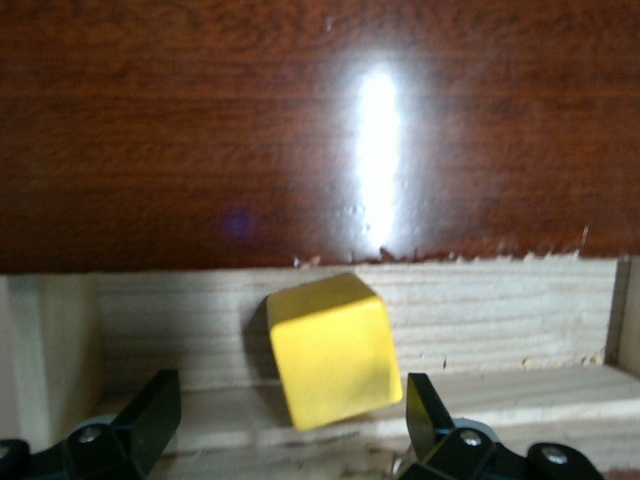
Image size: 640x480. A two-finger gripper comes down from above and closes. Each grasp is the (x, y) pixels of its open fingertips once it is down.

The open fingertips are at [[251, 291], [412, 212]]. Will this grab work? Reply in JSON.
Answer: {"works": false, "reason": "slips"}

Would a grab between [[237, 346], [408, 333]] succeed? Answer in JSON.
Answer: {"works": true}

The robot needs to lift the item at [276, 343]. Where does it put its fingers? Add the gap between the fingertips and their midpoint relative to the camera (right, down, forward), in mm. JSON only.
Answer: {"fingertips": [[253, 358], [396, 318]], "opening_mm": 71, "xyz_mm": [2, 46, 186]}

